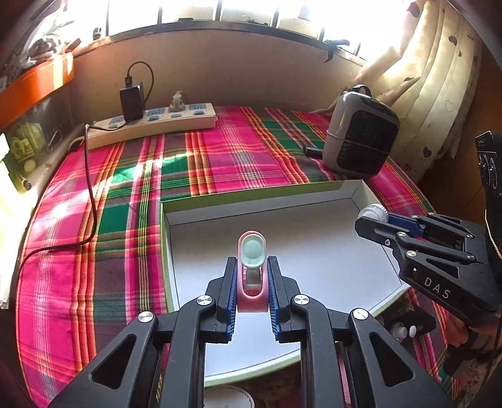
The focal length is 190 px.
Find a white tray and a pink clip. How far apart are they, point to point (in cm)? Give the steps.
White tray: pixel (345, 271), depth: about 17.7 cm
Pink clip: pixel (251, 299), depth: about 9.7 cm
Difference in the image plane: about 9.8 cm
Depth difference = 17.7 - 9.7 = 8.0 cm
Total distance = sqrt(difference in the image plane^2 + depth difference^2) = sqrt(9.8^2 + 8.0^2) = 12.7 cm
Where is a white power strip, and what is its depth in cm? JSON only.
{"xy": [197, 116], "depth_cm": 29.7}
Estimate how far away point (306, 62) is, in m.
0.382
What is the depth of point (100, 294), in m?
0.124
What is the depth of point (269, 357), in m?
0.119
